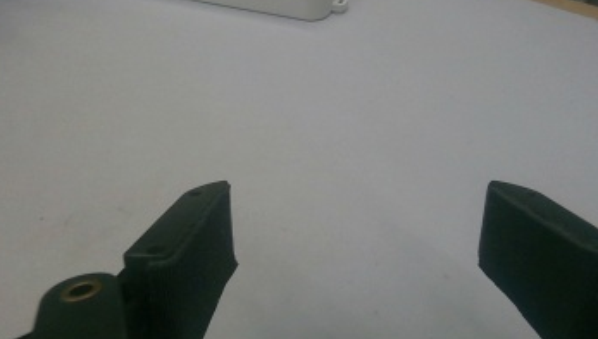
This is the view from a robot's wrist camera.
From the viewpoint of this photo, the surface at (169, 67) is 10.7 inches away.
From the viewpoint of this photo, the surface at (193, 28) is 12.4 inches away.
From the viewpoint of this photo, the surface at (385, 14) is 13.3 inches away.
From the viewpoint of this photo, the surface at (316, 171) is 7.8 inches away.
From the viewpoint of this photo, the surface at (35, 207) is 7.1 inches away.
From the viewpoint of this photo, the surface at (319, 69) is 10.7 inches away.
